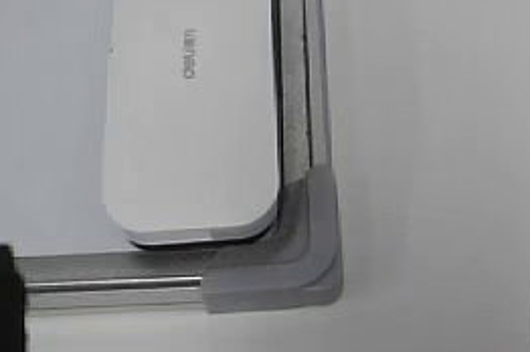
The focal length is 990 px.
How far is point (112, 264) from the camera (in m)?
0.348
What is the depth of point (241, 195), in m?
0.332
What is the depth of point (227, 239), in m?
0.333
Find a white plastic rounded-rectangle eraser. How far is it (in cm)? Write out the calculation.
Location: (191, 138)
Edges: (108, 95), (276, 95)
Size in pixels = 276 - 108 = 168 px
Real size ≈ 6.0 cm
Depth = focal length * real size / size in pixels = 990 * 6.0 / 168 = 35.4 cm
